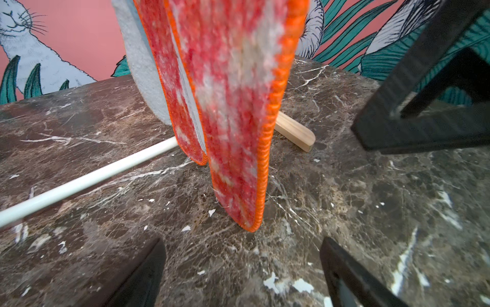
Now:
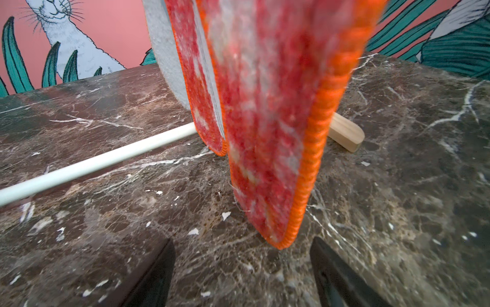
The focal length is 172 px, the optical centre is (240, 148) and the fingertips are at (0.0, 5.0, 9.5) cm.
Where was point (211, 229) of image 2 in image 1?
[200, 224]
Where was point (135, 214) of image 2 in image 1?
[132, 220]
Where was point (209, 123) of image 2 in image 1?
[190, 139]
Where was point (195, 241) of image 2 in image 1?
[188, 235]
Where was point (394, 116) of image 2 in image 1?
[338, 120]
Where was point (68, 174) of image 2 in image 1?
[58, 194]
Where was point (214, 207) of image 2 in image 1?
[201, 206]
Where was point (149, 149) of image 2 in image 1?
[136, 164]
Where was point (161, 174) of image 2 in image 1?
[151, 184]
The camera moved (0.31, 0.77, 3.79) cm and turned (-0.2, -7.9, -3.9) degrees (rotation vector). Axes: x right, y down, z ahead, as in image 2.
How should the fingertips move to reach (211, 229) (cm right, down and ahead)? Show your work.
Match in image 1: (200, 224)
Lens distortion: small
Without the rotation = (200, 224) rotated by (0.2, 7.9, 3.9) degrees = (220, 219)
Parallax in y = 219 − 229 = -10 px
Pixels from centre = 219 − 148 = 71 px
Depth = (focal length × move down − pixels from centre × move ahead) ÷ parallax = (172 × 0.77 − 71 × 3.79) ÷ (-10) = (132.44 − 269.09) ÷ (-10) = -136.65 ÷ (-10) = 13.7 cm
Right of the camera ≈ -2.3 cm
Down from the camera ≈ 6.0 cm
From the fingertips = (right, down, depth) − fingertips = (-2.3, 6.0, 13.7) − (0.0, 5.0, 9.5) = (-2.3, 1.0, 4.2) cm
Between the fingers? no
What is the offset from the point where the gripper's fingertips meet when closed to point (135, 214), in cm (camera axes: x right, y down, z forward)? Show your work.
Match in image 1: (132, 220)
Lens distortion: small
Without the rotation = (132, 220) rotated by (0.2, 7.9, 3.9) degrees = (159, 208)
Parallax in x = 159 − 135 = 24 px
Pixels from centre = 159 − 240 = -81 px
Depth = (focal length × move right − pixels from centre × move ahead) ÷ parallax = (172 × 0.31 − (-81) × 3.79) ÷ 24 = (53.32 − (-306.99)) ÷ 24 = 360.31 ÷ 24 = 15.0 cm
Right of the camera ≈ -9.2 cm
Down from the camera ≈ 5.3 cm
From the fingertips = (right, down, depth) − fingertips = (-9.2, 5.3, 15.0) − (0.0, 5.0, 9.5) = (-9.2, 0.3, 5.5) cm
Between the fingers? no
